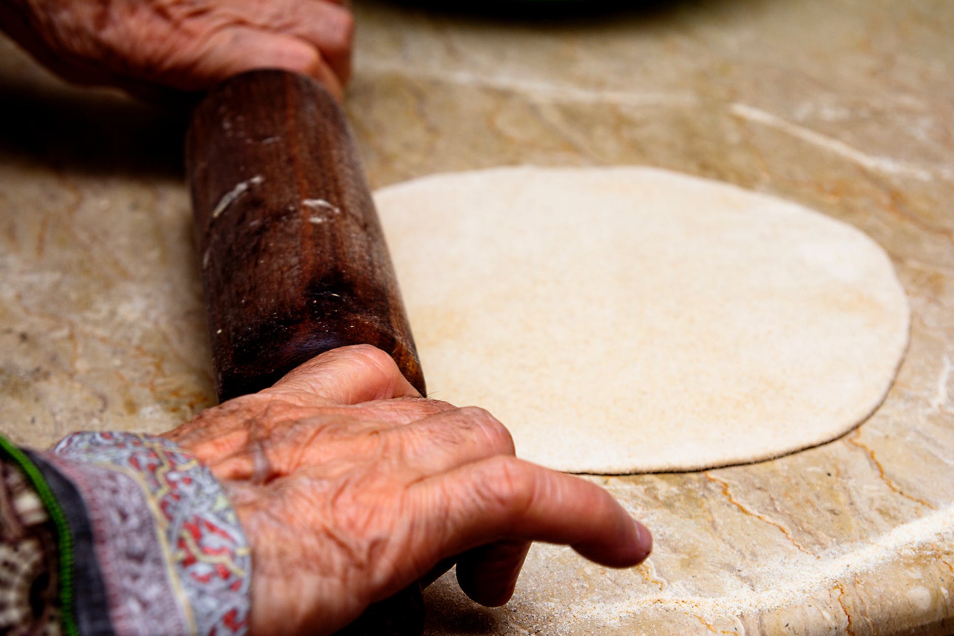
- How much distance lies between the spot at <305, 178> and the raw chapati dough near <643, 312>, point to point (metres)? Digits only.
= 0.137
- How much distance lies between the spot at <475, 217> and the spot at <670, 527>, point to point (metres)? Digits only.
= 0.189
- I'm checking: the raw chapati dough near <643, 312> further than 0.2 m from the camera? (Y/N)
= Y
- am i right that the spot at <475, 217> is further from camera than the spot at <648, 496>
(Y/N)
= Y
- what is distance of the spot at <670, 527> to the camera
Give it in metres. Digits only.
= 0.372
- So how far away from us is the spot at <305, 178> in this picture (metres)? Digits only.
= 0.410
